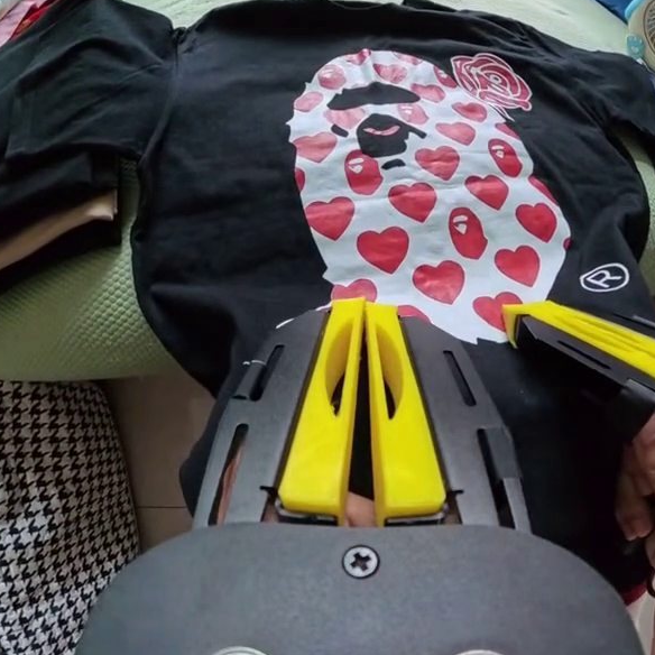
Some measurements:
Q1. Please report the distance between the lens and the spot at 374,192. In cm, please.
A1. Approximately 32.2 centimeters.

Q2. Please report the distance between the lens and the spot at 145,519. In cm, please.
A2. Approximately 79.4 centimeters.

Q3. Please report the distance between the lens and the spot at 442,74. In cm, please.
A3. Approximately 37.1 centimeters.

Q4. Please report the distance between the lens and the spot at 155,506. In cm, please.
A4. Approximately 80.3 centimeters.

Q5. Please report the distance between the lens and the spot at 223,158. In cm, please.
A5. Approximately 33.8 centimeters.

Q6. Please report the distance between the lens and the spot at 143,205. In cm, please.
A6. Approximately 31.7 centimeters.

